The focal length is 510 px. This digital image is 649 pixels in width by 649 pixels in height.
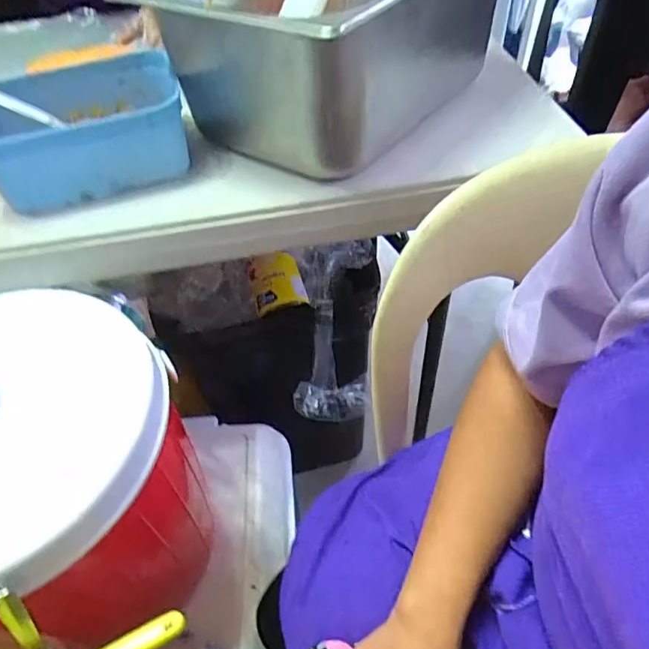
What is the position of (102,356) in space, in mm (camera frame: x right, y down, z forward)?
(-183, 26, 412)

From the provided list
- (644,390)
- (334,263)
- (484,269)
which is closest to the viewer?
(644,390)

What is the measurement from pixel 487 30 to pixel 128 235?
1.368 ft

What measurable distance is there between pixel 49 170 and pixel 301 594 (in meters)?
0.441

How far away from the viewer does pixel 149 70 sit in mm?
550

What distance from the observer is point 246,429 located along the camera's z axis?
0.696 metres

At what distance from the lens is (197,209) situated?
1.474ft

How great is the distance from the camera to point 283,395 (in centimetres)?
78.5

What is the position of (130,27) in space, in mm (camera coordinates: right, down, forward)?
(-255, -390, 686)

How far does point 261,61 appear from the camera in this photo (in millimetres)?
398

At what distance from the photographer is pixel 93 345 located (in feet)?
1.356

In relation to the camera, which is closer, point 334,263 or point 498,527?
point 498,527

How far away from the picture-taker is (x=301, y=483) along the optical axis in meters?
1.038

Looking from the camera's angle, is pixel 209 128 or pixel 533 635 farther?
pixel 209 128

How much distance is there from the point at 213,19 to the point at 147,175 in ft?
0.507

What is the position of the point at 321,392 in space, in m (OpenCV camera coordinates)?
(-0.005, 0.104, 0.770)

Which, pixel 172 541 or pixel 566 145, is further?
pixel 172 541

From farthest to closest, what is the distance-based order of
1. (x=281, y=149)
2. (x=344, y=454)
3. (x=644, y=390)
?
(x=344, y=454)
(x=281, y=149)
(x=644, y=390)

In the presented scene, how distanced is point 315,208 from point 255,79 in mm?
113

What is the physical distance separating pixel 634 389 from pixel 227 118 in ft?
1.397

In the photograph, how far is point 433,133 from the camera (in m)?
0.621

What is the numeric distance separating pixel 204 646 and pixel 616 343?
1.583ft

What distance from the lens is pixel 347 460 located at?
3.427 feet
